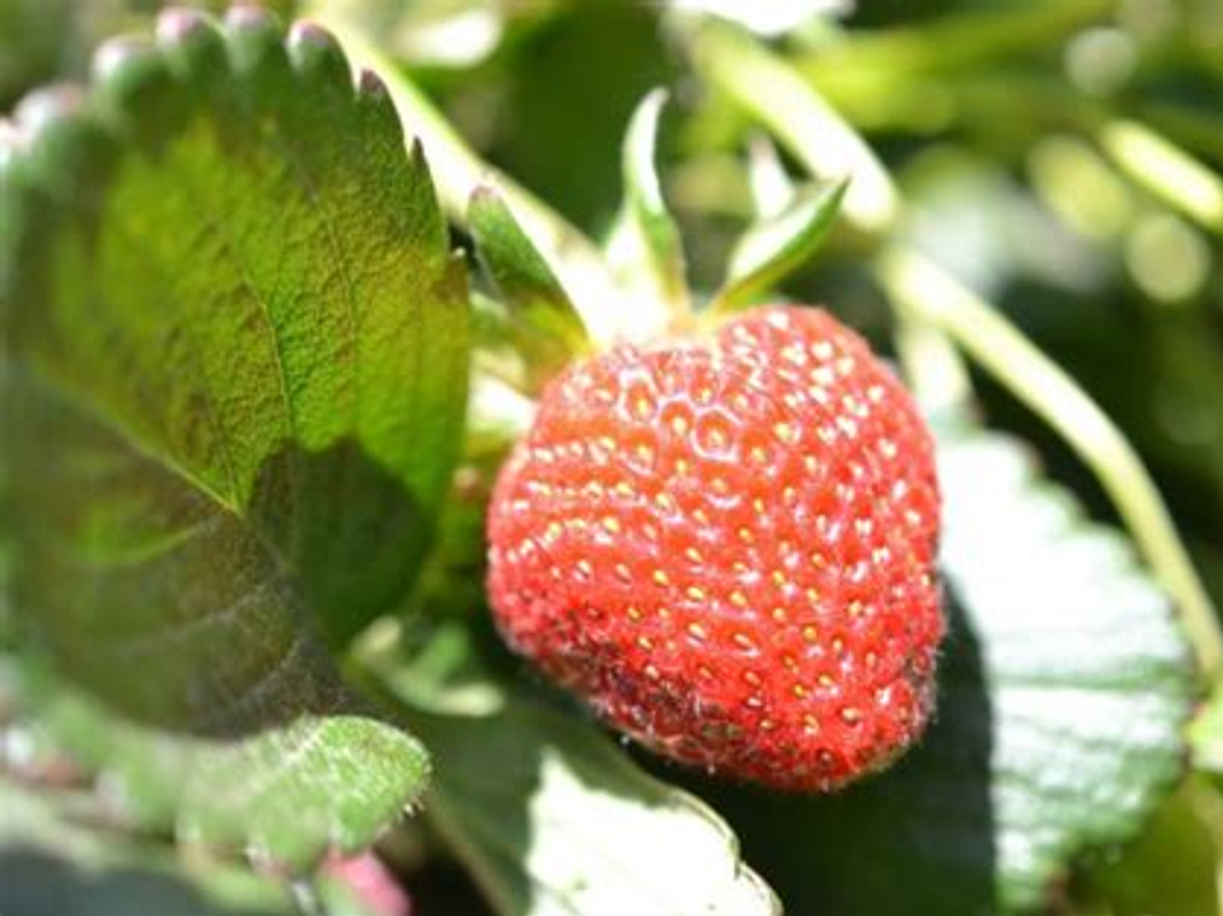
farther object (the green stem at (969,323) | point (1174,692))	The green stem at (969,323)
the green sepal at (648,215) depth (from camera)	0.222 meters
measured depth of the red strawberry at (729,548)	0.207 meters
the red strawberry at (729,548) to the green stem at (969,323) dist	0.067 meters
